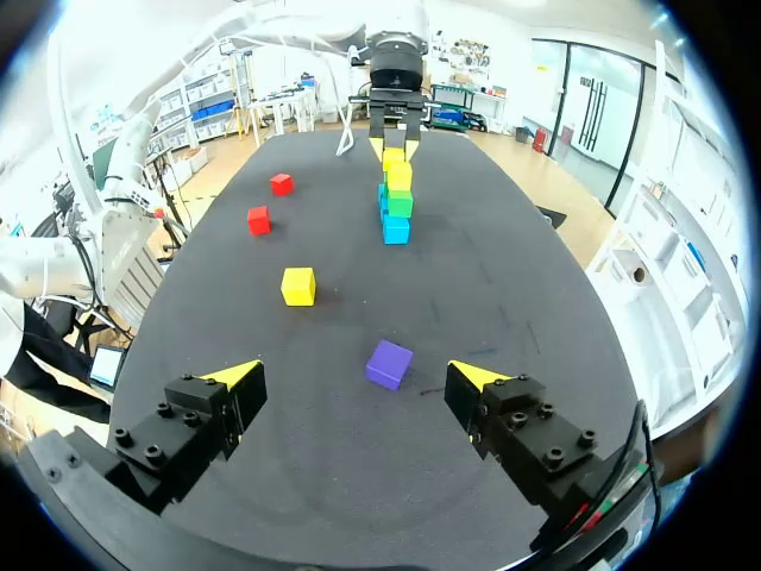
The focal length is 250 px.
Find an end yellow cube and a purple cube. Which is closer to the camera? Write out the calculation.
End yellow cube: at (300, 284), depth ≈ 24.9 cm
Purple cube: at (389, 362), depth ≈ 19.2 cm
Depths: 19.2 < 24.9
Answer: purple cube
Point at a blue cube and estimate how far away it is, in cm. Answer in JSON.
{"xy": [395, 226], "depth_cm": 31.9}
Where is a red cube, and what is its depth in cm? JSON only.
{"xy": [281, 183], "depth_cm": 41.7}
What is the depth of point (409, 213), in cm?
31.6
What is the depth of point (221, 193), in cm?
46.5
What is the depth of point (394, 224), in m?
0.320
